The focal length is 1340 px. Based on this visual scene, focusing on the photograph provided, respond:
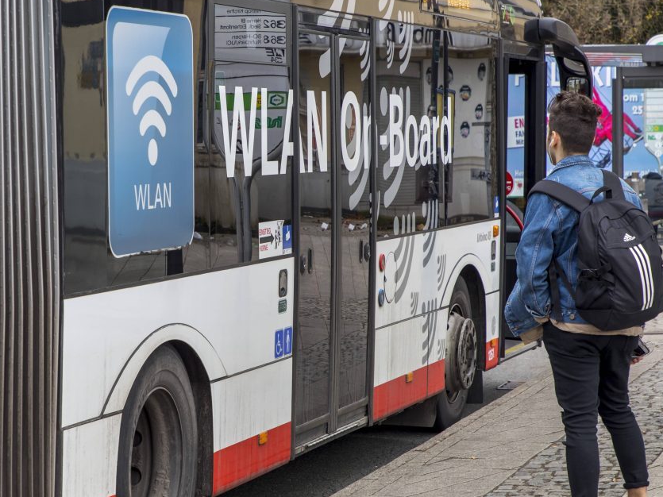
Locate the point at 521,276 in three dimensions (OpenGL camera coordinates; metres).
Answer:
(0.76, -0.11, -5.35)

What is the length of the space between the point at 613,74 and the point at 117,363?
27.6 metres

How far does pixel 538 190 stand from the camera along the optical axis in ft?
17.5

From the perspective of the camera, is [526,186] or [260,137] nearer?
[260,137]

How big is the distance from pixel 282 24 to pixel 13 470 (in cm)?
280

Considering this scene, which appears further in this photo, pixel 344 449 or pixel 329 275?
pixel 344 449

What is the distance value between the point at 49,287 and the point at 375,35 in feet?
11.4

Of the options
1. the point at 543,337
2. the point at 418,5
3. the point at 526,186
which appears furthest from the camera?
the point at 526,186

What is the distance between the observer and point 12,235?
4.35m

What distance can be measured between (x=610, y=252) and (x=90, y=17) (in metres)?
2.15

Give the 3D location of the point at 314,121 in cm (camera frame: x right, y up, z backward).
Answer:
(-9, 64, -673)

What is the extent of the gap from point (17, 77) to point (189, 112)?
45.8 inches

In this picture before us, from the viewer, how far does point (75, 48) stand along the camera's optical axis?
4653 mm

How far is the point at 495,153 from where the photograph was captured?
9.53 meters

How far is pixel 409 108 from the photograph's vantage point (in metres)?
8.04

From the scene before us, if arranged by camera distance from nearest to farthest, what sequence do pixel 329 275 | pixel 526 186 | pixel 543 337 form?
pixel 543 337, pixel 329 275, pixel 526 186

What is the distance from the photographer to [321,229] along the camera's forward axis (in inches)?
267

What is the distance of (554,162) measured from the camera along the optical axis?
547 cm

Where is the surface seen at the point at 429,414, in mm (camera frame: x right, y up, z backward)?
(655, -1107, -8898)

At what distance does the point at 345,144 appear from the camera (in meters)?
7.11

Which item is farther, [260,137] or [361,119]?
[361,119]

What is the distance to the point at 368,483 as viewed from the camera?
683cm

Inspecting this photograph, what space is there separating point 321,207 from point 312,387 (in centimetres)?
92
